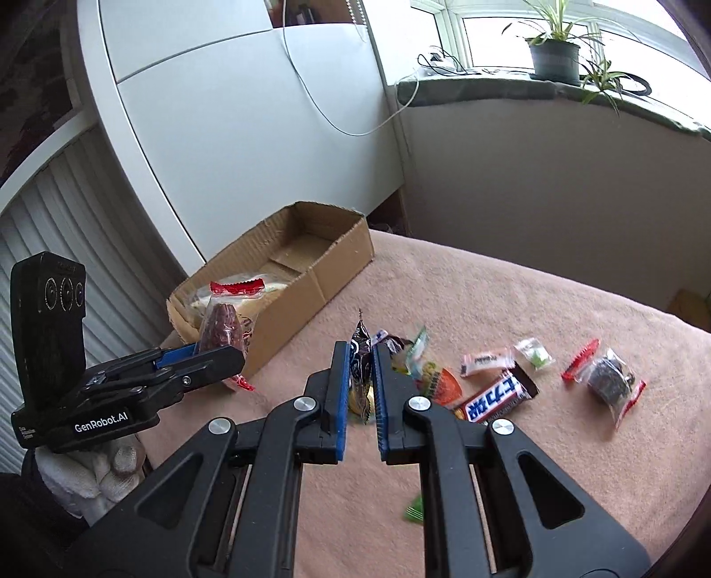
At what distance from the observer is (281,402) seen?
9.41 inches

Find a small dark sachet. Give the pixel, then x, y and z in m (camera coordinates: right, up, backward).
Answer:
[359, 356], at (0.001, -0.032, -0.115)

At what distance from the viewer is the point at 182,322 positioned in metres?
0.307

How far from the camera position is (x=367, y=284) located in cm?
33.2

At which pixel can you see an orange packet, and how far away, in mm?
[438, 383], 203 mm

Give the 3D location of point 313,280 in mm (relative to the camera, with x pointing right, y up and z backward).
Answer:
(-47, 0, -291)

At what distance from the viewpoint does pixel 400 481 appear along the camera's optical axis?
0.537ft

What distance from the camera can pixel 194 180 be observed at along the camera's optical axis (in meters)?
0.356

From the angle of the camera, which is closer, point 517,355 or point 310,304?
point 517,355

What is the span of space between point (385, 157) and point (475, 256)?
515 mm

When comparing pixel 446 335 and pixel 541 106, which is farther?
pixel 541 106

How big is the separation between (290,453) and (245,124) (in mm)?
491

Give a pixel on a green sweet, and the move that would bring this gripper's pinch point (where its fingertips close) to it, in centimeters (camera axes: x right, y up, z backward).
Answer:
[536,355], offset (15.7, -2.9, -6.9)

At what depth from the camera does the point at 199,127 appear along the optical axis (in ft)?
1.078

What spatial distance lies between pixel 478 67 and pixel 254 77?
1.187 m

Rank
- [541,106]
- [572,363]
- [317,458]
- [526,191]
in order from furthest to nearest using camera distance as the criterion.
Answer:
1. [526,191]
2. [541,106]
3. [572,363]
4. [317,458]

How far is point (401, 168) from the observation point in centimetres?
78.8

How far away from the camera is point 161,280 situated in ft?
1.497

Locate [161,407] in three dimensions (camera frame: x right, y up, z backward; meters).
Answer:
(-0.095, -0.061, -0.096)

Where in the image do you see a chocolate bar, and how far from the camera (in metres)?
(498,398), 0.175 metres

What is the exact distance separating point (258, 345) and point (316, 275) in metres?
0.096

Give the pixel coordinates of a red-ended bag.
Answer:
(607, 381)

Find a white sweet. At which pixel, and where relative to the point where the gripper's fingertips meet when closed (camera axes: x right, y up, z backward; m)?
(485, 359), offset (0.110, -0.032, -0.084)
